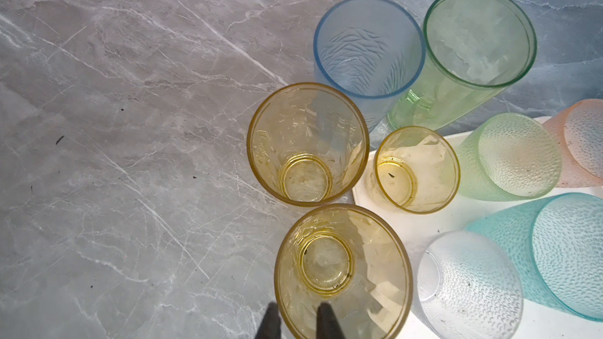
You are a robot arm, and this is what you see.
Taking the small yellow faceted tumbler at column 415, row 172 as reference, does the frosted teal tumbler at column 570, row 243 lie to the right or left of it in the picture?
Answer:
right
To get the small yellow faceted tumbler at column 415, row 172 over to the frosted teal tumbler at column 570, row 243, would it have to move closer to the camera or farther from the camera?
Answer:
closer
If someone slid the frosted teal tumbler at column 570, row 243 over to the small yellow faceted tumbler at column 415, row 172, would it travel up or down in the frame?
Answer:
up
